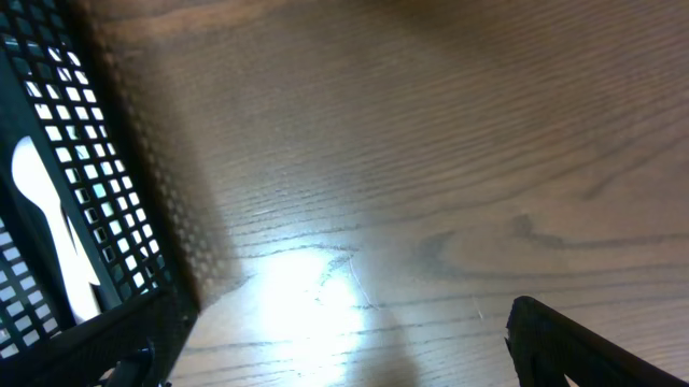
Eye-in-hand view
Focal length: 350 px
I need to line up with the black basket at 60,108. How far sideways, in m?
0.163 left
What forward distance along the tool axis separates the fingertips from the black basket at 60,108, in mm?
129
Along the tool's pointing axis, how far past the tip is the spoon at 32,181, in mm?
163
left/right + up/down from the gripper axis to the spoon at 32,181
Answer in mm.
230 left, then 28 down
